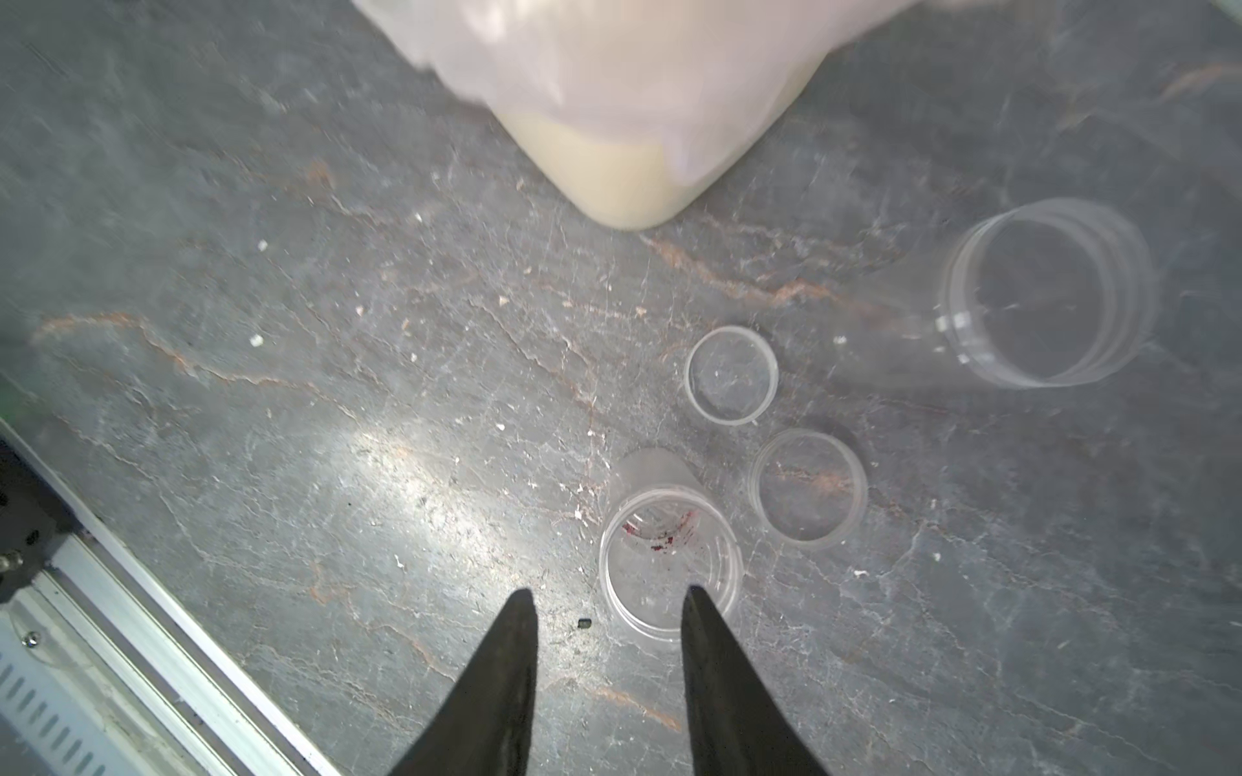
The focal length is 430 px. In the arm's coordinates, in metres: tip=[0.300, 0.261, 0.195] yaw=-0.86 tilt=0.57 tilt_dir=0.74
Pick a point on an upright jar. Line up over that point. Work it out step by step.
Upright jar: at (671, 557)
Where the gripper would land: (618, 493)
Gap right in the image ≈ 0.034 m
Gap up in the image ≈ -0.037 m
Image right, in the arm's axes = (cos(yaw), sin(yaw)) = (cos(-0.86), sin(-0.86)) = (0.652, -0.758)
Image up, in the arm's axes = (-sin(yaw), cos(yaw)) = (0.758, 0.652)
Move = gap right * image right + gap up * image up = 0.034 * (0.652, -0.758) + (-0.037) * (0.758, 0.652) = (-0.006, -0.050) m
Goal = tip + move = (0.300, 0.261) + (-0.006, -0.050) = (0.294, 0.211) m
Distance to move = sqrt((-0.006)^2 + (-0.050)^2) = 0.050 m
Lined up to begin with (within 0.02 m)? 0.050 >= 0.02, so no
